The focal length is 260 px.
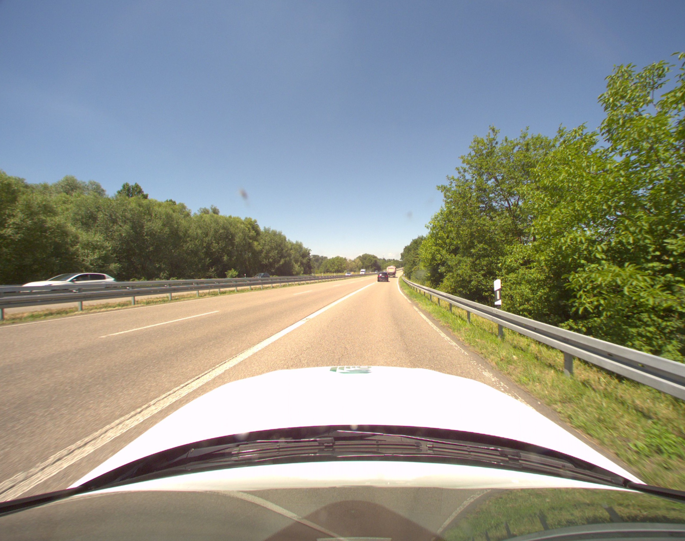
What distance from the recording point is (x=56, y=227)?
21.0 meters

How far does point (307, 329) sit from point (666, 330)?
6620 mm

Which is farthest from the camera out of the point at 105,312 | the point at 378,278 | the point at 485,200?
the point at 378,278

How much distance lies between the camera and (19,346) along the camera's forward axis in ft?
16.5

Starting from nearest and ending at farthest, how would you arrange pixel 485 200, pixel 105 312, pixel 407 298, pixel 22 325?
pixel 22 325 → pixel 105 312 → pixel 485 200 → pixel 407 298

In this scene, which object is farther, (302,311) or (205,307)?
(205,307)

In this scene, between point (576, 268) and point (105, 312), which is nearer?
point (576, 268)

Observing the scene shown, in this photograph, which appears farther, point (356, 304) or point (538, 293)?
point (356, 304)

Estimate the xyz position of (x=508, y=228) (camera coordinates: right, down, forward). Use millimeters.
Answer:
(6456, -1584, 10257)

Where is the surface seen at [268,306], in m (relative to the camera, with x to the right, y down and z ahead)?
(-3.46, 1.61, 11.24)

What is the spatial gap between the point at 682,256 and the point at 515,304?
2.95 metres

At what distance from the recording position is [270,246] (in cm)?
6099

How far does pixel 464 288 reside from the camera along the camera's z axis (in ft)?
49.5

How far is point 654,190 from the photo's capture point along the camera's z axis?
422cm

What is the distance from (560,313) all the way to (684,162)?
3196 mm

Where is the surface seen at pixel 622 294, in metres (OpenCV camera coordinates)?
(4.12, 0.38, 3.83)

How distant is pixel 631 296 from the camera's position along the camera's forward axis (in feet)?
12.7

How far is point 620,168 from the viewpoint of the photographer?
4.34 m

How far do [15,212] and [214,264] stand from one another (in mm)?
26073

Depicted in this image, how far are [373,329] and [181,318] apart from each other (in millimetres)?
5999

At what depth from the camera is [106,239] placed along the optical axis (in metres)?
29.5

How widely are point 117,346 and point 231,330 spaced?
7.02 ft

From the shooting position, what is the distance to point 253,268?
203 feet
